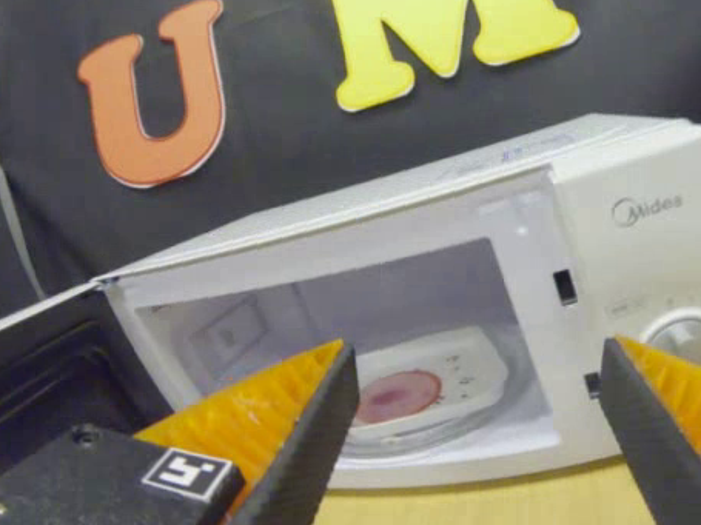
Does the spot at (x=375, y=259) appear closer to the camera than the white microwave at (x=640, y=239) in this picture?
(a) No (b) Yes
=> (a) No
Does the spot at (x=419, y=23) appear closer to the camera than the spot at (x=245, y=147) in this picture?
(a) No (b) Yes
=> (b) Yes
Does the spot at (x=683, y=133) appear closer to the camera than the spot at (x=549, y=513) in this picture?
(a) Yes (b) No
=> (a) Yes
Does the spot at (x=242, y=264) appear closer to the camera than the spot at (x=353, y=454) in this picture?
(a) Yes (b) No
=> (a) Yes
